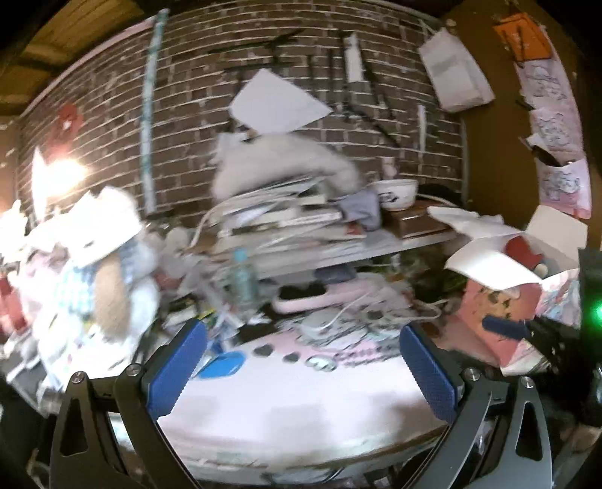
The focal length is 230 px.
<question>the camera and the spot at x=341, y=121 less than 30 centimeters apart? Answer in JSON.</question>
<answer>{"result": false}</answer>
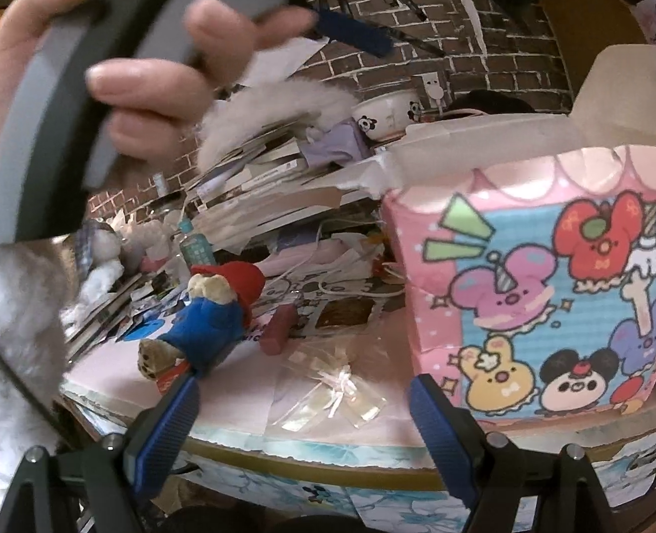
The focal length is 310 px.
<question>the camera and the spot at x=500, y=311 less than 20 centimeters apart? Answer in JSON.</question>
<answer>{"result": true}</answer>
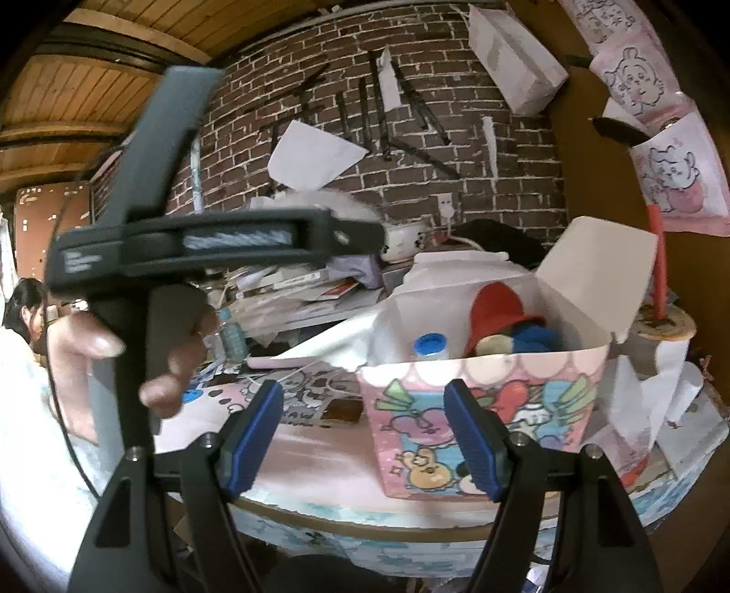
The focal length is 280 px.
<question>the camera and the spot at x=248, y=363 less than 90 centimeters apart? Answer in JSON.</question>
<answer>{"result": true}</answer>
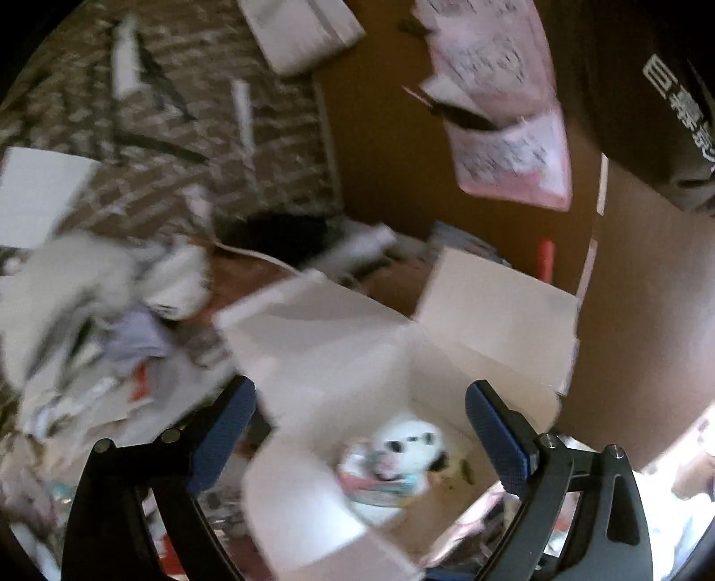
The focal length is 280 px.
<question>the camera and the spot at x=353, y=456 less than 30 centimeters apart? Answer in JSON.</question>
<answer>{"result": true}</answer>
